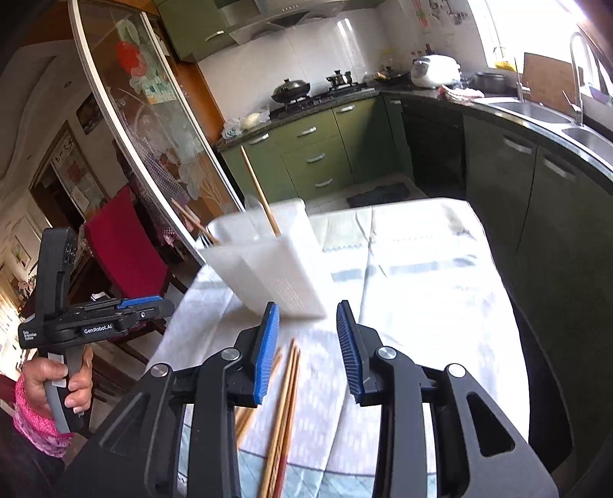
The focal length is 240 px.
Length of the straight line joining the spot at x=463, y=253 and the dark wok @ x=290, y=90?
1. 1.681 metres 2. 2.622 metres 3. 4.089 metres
1
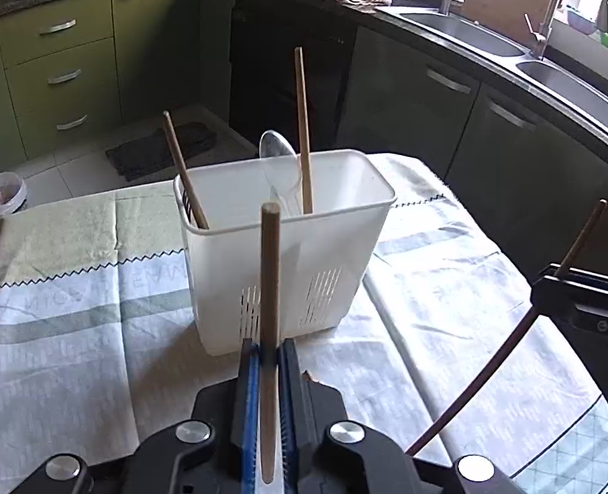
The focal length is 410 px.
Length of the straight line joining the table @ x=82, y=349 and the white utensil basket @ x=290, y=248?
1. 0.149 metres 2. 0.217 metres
2
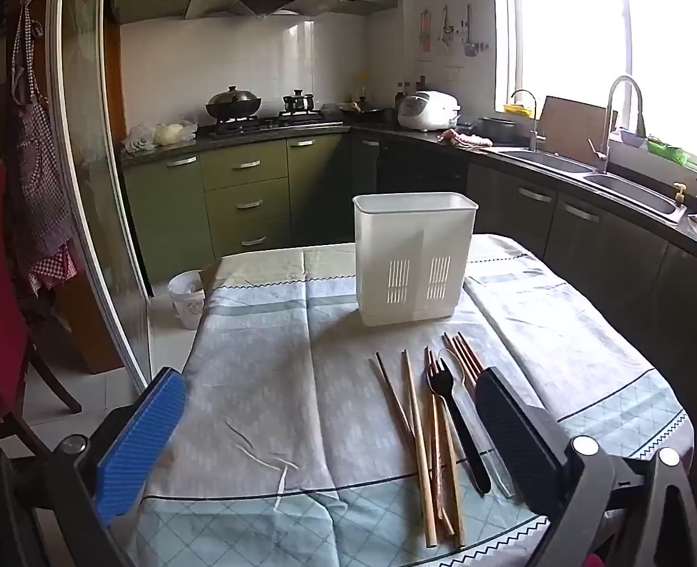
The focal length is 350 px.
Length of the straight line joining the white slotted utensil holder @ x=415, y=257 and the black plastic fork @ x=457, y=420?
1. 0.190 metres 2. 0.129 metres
1
